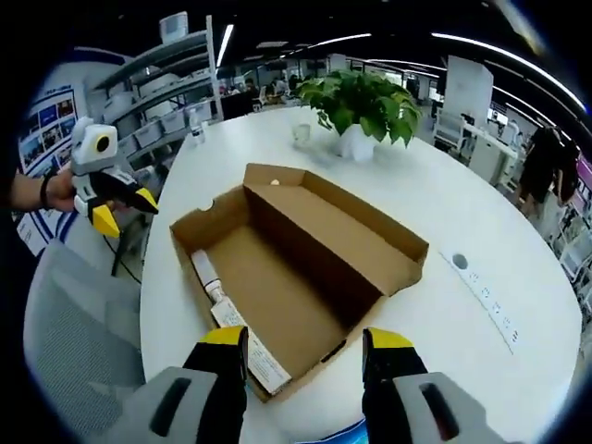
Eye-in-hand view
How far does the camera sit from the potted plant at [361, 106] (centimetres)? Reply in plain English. The camera sees the potted plant at [361, 106] at a depth of 42.2 cm.
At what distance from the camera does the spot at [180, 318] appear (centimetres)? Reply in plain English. Seen from the camera, the spot at [180, 318] lies at a depth of 24.7 cm.
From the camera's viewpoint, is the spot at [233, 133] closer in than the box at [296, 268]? no
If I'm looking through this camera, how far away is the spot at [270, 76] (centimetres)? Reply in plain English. The spot at [270, 76] lies at roughly 406.0 cm from the camera.
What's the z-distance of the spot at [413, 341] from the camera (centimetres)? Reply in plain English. The estimated depth of the spot at [413, 341] from the camera is 21.5 cm.
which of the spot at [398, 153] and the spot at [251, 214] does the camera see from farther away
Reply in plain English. Between the spot at [398, 153] and the spot at [251, 214], the one lying at greater depth is the spot at [398, 153].
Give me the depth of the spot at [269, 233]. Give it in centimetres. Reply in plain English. The depth of the spot at [269, 233] is 34.3 cm.
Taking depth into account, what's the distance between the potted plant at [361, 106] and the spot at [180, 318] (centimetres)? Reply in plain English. The spot at [180, 318] lies at a distance from the potted plant at [361, 106] of about 61.6 cm.
